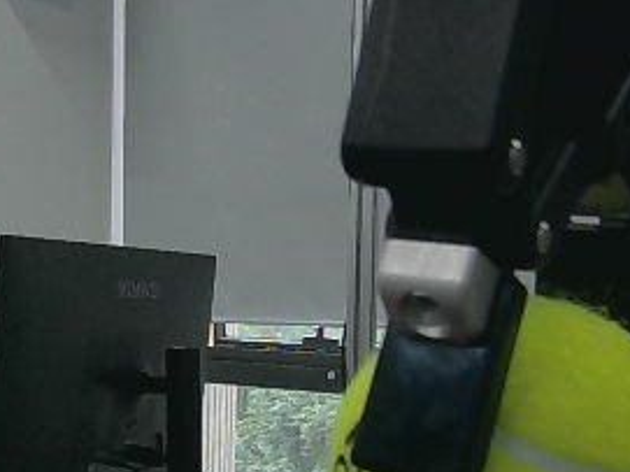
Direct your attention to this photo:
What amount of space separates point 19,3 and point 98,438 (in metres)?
1.804

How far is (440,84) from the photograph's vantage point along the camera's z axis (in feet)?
0.558

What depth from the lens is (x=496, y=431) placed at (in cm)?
18.8

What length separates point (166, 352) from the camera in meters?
1.209

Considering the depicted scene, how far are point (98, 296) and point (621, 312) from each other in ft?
3.094

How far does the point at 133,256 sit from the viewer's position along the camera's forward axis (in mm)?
1232

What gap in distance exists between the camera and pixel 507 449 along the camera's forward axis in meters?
0.187

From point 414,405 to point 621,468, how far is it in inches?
1.47

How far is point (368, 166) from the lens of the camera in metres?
0.176

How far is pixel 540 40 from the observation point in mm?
174

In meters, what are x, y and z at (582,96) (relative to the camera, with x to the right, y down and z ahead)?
(0.047, -0.024, 0.202)

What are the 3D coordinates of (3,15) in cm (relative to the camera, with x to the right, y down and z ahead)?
(-76.5, -54.4, 264.7)

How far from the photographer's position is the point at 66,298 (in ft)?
3.571

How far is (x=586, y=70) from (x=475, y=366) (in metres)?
0.060

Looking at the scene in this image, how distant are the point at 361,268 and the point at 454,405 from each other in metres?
1.233

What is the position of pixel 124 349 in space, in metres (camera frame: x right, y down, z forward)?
(-0.218, 0.130, 1.216)

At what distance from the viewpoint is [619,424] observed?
19.1 centimetres
